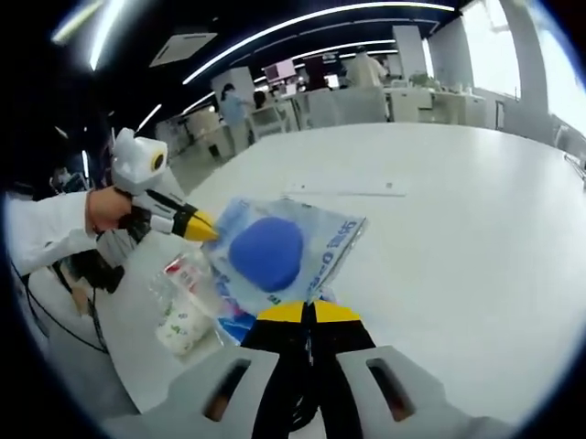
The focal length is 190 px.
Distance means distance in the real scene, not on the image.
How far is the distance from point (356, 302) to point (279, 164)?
1.730 ft

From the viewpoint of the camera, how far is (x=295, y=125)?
3537mm

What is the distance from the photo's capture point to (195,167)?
14.187 feet

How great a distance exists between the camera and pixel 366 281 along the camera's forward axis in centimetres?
22.9

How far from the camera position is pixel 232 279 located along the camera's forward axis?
0.627 ft

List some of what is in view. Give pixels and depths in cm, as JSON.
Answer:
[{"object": "red label", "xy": [184, 270], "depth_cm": 26.5}, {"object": "paper cup", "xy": [182, 327], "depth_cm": 17.4}]

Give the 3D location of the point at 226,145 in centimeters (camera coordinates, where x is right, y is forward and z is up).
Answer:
(-173.0, 396.0, 153.3)

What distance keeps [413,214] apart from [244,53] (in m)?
5.84

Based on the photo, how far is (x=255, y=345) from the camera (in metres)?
0.06

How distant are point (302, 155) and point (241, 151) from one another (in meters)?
3.24

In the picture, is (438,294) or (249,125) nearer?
(438,294)

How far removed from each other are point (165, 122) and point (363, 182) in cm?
591.6

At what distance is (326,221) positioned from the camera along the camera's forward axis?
168mm

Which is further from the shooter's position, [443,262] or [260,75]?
[260,75]

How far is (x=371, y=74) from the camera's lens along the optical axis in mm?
1878

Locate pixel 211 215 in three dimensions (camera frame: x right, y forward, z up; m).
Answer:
(-0.244, 0.480, -0.005)

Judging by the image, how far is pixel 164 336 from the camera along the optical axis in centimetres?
16.1

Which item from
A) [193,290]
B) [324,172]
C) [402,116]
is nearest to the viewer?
[193,290]
